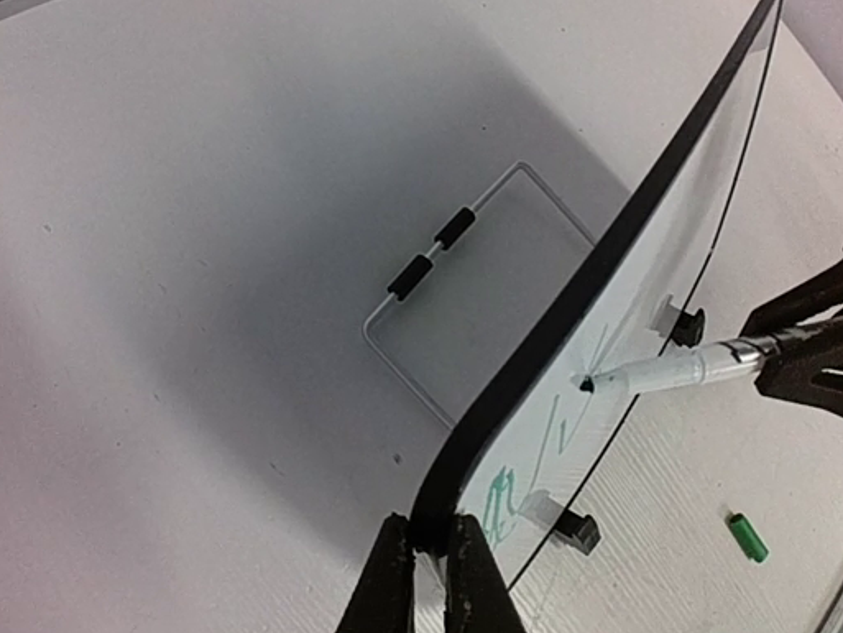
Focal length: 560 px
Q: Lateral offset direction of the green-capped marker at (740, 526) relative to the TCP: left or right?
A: Pretty sure it's right.
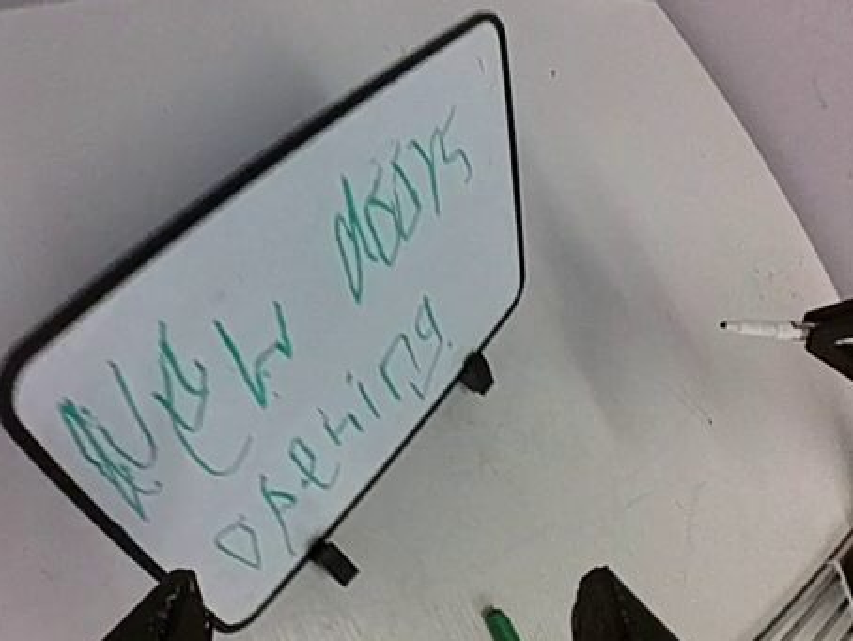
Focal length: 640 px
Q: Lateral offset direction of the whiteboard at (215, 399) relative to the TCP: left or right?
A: Pretty sure it's left.
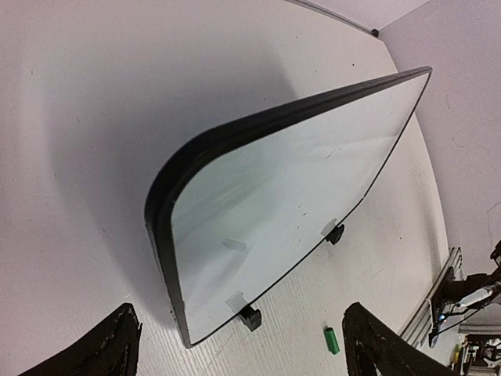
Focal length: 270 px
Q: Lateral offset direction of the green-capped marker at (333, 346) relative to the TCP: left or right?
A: Pretty sure it's right.
